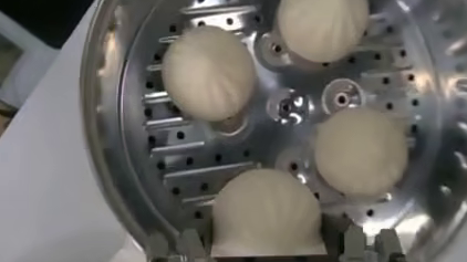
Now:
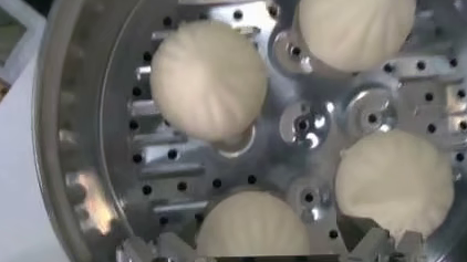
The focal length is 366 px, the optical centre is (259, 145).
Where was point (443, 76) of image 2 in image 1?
[395, 64]
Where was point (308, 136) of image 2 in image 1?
[290, 115]
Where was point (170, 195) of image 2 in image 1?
[181, 168]
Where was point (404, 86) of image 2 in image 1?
[365, 73]
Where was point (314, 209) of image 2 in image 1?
[299, 175]
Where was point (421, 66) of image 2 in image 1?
[377, 57]
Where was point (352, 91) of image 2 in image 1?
[324, 78]
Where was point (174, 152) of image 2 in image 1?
[182, 133]
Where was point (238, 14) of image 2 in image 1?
[230, 20]
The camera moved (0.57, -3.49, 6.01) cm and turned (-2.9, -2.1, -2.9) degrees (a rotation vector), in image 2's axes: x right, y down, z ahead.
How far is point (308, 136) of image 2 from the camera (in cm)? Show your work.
Same point in image 1: (290, 115)
Lens distortion: small
Corrected for the turn = (290, 115) rotated by (2.9, 2.1, 2.9) degrees = (306, 98)
Shift in y = 98 − 136 = -38 px
Pixels from centre = 98 − 145 = -47 px
Depth = (focal length × move down − pixels from centre × move ahead) / shift = (366 × (-3.49) − (-47) × 6.01) / (-38) = (-1277.34 − (-282.47)) / (-38) = -994.87 / (-38) = 26.2 cm
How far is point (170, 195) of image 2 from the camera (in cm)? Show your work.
Same point in image 1: (181, 168)
Lens distortion: small
Corrected for the turn = (181, 168) rotated by (2.9, 2.1, 2.9) degrees = (194, 146)
Shift in y = 146 − 195 = -49 px
Pixels from centre = 146 − 145 = 1 px
Depth = (focal length × move down − pixels from centre × move ahead) / shift = (366 × (-3.49) − 1 × 6.01) / (-49) = (-1277.34 − 6.01) / (-49) = -1283.35 / (-49) = 26.2 cm
